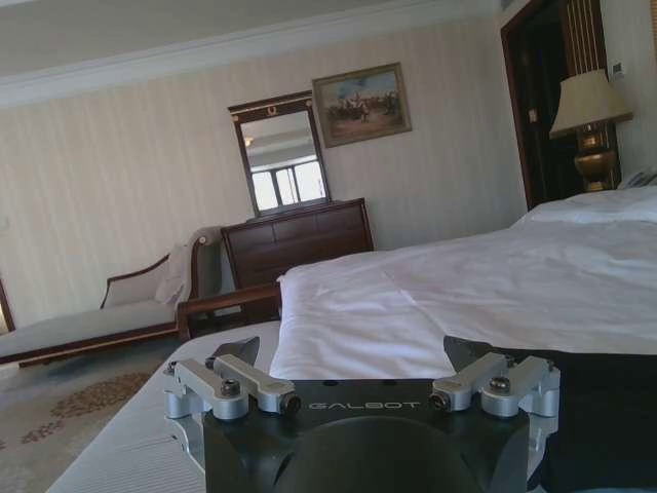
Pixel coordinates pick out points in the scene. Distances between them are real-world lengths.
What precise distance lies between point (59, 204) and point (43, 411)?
6.212ft

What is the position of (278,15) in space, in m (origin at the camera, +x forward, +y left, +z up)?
(3.365, 0.437, 1.973)

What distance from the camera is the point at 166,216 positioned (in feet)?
11.836

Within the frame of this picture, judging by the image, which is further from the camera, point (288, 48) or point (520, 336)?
point (288, 48)

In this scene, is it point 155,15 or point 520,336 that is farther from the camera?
point 155,15

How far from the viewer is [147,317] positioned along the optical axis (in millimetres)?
3023

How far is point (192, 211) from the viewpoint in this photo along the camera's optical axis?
142.47 inches

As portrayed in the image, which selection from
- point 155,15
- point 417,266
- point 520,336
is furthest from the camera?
point 155,15

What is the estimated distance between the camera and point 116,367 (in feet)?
9.931

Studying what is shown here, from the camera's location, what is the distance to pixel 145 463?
782 millimetres

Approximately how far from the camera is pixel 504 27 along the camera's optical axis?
351.1 cm

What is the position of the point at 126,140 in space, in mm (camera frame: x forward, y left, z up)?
(3534, 1793, 981)

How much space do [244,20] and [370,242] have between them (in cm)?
210.7

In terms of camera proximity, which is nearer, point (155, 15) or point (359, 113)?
point (155, 15)

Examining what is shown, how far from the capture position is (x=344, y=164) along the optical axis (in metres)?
3.665

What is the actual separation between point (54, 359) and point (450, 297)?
3.823 metres

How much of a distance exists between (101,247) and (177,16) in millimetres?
2029

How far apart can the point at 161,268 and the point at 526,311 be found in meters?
3.316

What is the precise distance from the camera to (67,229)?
11.692ft

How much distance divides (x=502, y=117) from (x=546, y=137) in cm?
42.6

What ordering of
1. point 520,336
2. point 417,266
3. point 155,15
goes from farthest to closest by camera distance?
point 155,15 → point 417,266 → point 520,336

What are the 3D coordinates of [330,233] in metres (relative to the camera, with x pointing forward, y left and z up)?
(3.223, 0.006, 0.144)

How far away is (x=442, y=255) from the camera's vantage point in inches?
51.81
